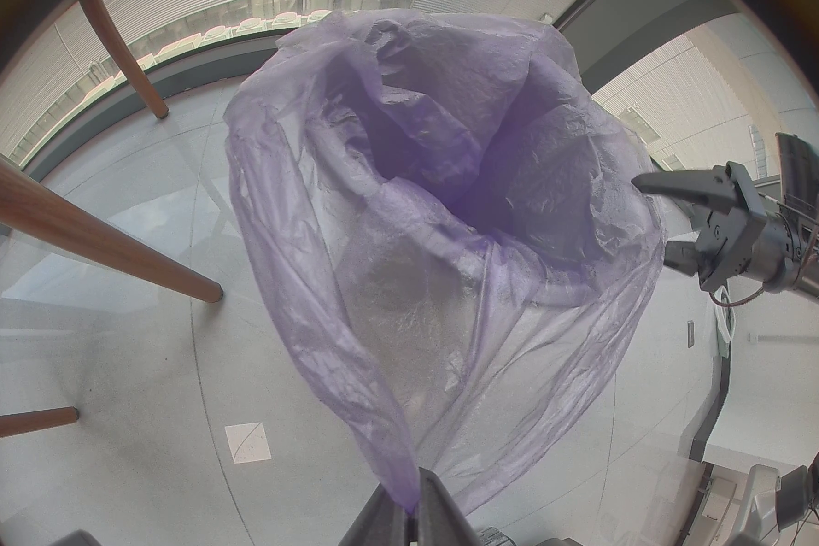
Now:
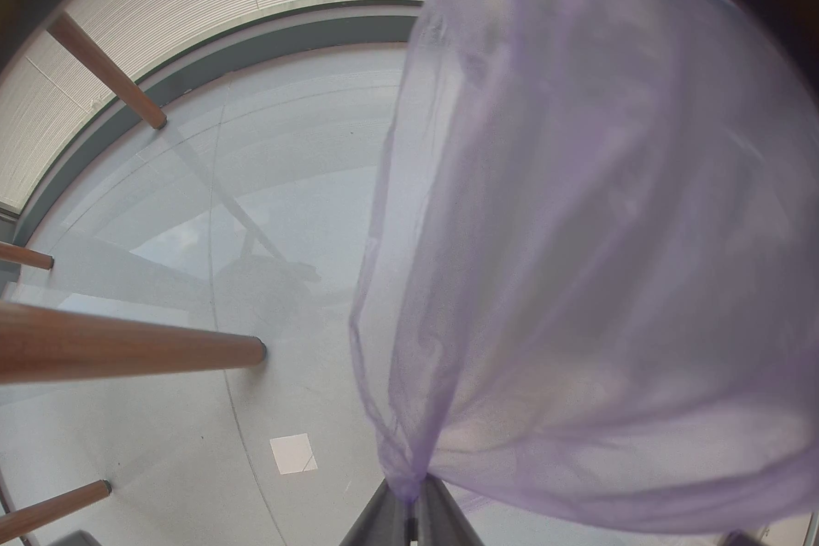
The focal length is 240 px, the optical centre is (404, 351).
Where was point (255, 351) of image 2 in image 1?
[214, 290]
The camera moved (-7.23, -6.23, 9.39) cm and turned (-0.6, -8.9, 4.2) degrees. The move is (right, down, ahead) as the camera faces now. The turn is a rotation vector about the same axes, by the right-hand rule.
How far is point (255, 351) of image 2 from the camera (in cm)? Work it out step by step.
Same point in image 1: (214, 290)
Lens distortion: too large to triangulate
Estimated depth ≈ 18.7 cm
